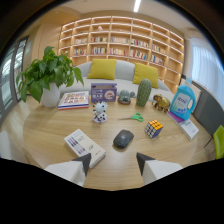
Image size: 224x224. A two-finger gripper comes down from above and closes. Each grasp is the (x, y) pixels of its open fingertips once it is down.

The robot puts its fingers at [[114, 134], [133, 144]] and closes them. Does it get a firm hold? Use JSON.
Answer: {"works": true}

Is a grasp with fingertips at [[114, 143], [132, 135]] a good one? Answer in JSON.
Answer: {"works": false, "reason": "slips"}

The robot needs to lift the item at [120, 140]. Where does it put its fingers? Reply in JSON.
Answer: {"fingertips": [[115, 134], [131, 144]]}

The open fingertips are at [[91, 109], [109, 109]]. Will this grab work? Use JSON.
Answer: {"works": true}

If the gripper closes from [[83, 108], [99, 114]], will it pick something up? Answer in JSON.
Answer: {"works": false, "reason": "slips"}

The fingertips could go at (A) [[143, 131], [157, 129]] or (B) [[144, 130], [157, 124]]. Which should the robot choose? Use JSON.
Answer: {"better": "B", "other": "finger_hits_object"}

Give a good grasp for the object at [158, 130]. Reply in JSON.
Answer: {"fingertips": [[145, 125], [162, 133]]}

